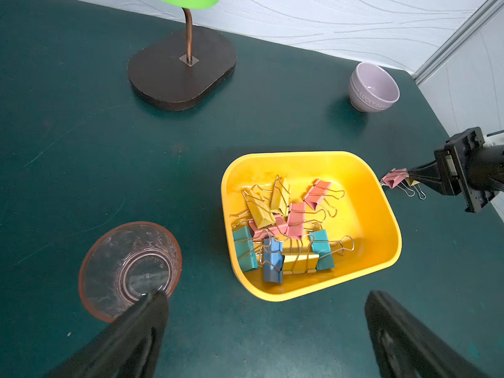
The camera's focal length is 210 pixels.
<question>What is the depth value of the yellow-orange storage box @ (370, 228)? Measure in centimetres. No need to be exact. Return JSON.</question>
<answer>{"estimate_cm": 33}</answer>
<question>How far do I need to slide sideways to line up with the yellow-orange storage box @ (370, 228)? Measure in centimetres. No need to be exact. Return JSON. Positive means right.</question>
<answer>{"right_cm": 16}</answer>
<question>Suppose you drive the end effector forward by 20 centimeters. Would you still come up short of the pink clip @ (393, 178)? Return JSON.</question>
<answer>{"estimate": true}</answer>
<question>Could you tell me how far to the left or right the pink clip @ (393, 178) is from the fingers? Measure in centimetres. No need to be exact. Return JSON. Use signs: + is right.</question>
<answer>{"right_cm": 25}</answer>
